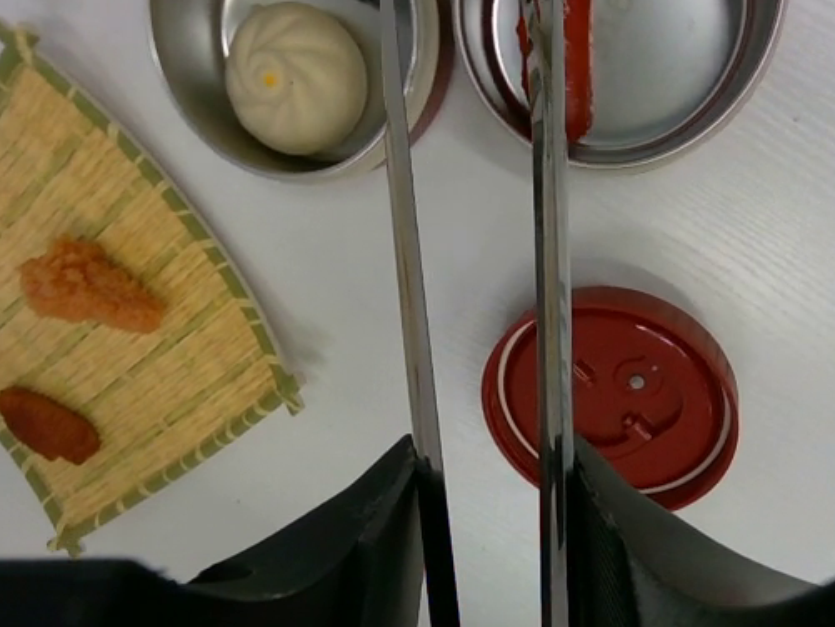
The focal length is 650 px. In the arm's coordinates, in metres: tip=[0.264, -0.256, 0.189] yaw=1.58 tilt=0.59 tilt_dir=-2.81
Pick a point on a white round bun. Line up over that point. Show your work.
White round bun: at (297, 64)
Going straight down, the gripper lands at: (562, 309)
Offset right in the picture ≈ -0.105 m
Offset up in the picture ≈ 0.098 m
Picture right, in the arm's axes = (cos(yaw), sin(yaw)) = (cos(1.58), sin(1.58)) = (-0.009, 1.000)
Picture up, in the arm's axes = (-sin(yaw), cos(yaw)) = (-1.000, -0.009)
Move = offset right * picture right + offset up * picture up = -0.105 * (-0.009, 1.000) + 0.098 * (-1.000, -0.009) = (-0.097, -0.106) m
New position = tip + move = (0.264, -0.256) + (-0.097, -0.106) = (0.167, -0.362) m
Distance to move = sqrt((-0.097)^2 + (-0.106)^2) = 0.144 m
Lined up before moving (within 0.02 m)? 0.144 >= 0.02, so no
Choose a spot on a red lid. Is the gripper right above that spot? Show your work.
Red lid: at (655, 401)
Going straight down, the gripper lands at: (562, 309)
Offset right in the picture ≈ 0.042 m
Offset up in the picture ≈ -0.044 m
Picture right, in the arm's axes = (cos(yaw), sin(yaw)) = (cos(1.58), sin(1.58)) = (-0.009, 1.000)
Picture up, in the arm's axes = (-sin(yaw), cos(yaw)) = (-1.000, -0.009)
Move = offset right * picture right + offset up * picture up = 0.042 * (-0.009, 1.000) + (-0.044) * (-1.000, -0.009) = (0.044, 0.042) m
New position = tip + move = (0.264, -0.256) + (0.044, 0.042) = (0.308, -0.214) m
Distance to move = sqrt(0.044^2 + 0.042^2) = 0.061 m
Lined up (within 0.02 m)? 0.061 >= 0.02, so no
